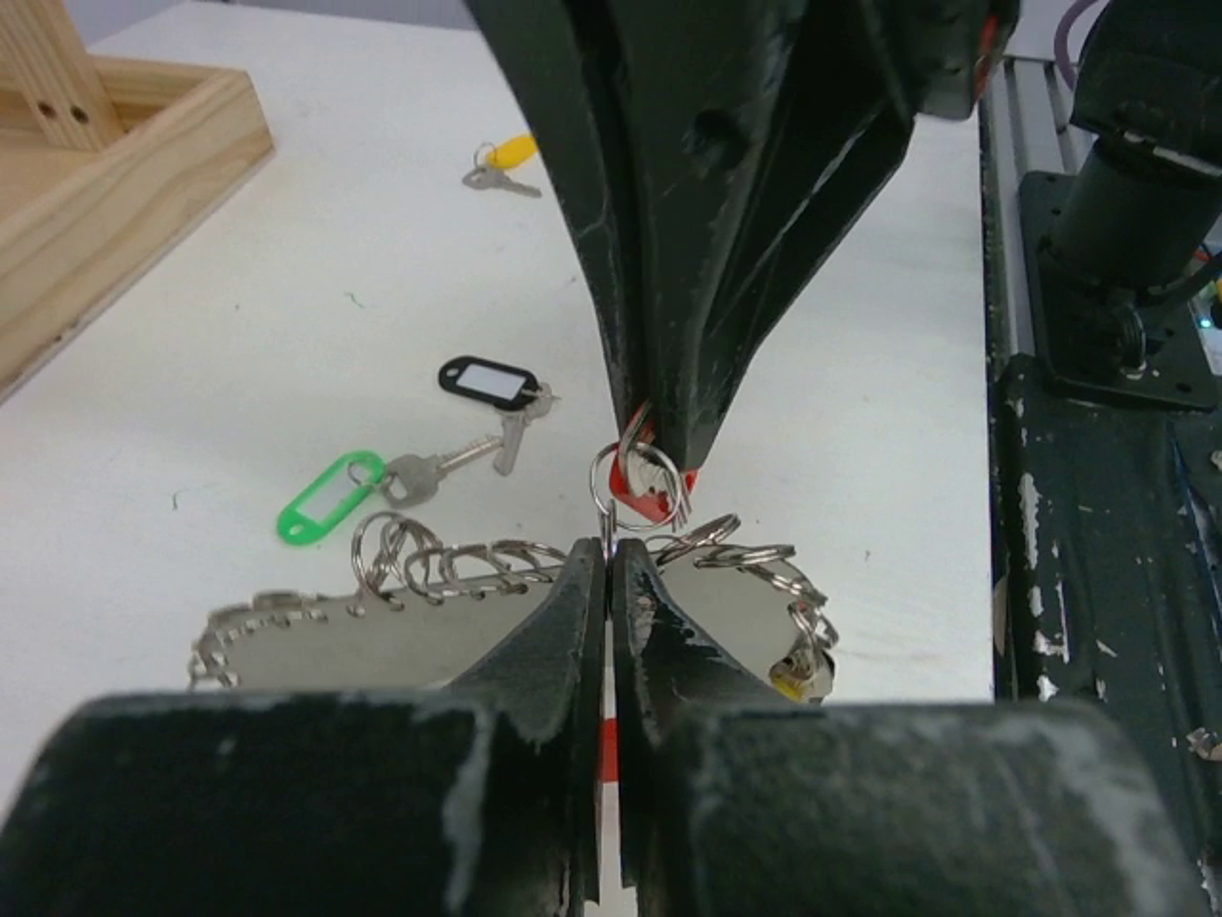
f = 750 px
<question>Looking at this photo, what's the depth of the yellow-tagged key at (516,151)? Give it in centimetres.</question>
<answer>48.1 centimetres</answer>
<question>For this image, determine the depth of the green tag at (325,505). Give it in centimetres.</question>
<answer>28.7 centimetres</answer>
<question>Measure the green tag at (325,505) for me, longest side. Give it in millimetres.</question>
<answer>49 millimetres</answer>
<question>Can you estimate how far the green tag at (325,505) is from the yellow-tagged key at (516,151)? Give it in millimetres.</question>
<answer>294 millimetres</answer>
